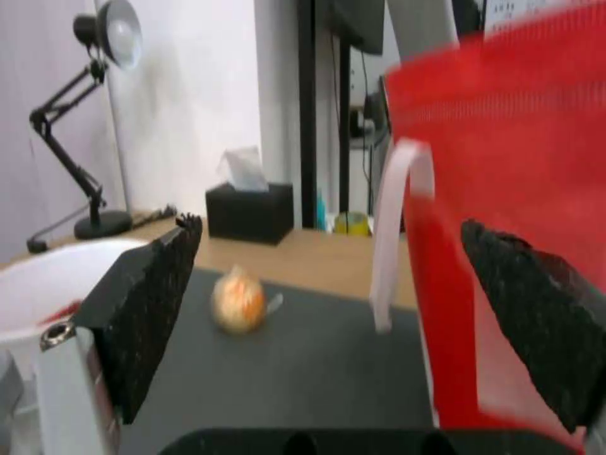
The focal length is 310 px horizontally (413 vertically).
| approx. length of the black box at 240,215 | 8.9in |
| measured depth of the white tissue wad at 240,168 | 30.7in |
